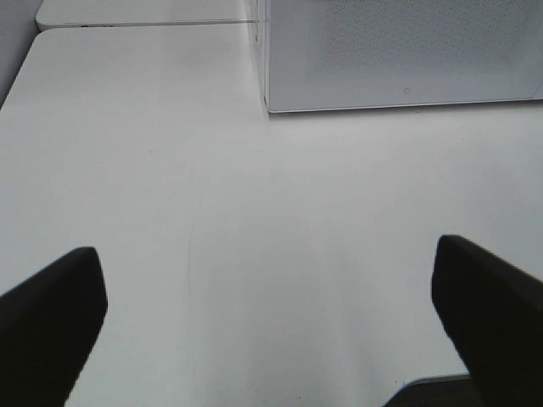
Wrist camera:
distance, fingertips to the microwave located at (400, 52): 44.4 cm
